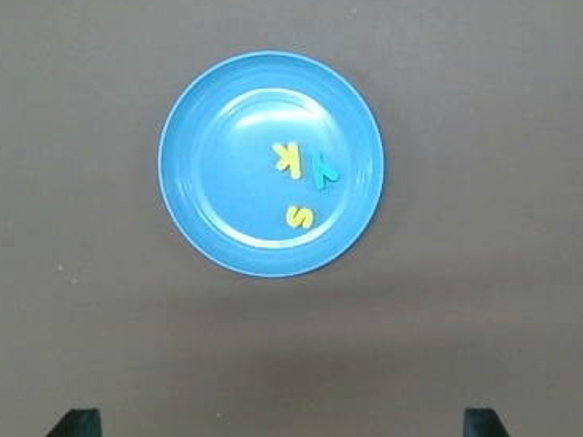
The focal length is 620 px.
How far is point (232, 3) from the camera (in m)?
0.551
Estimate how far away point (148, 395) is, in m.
0.576
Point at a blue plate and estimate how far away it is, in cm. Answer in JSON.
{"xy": [271, 143], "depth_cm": 55.0}
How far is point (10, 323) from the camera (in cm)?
57.4
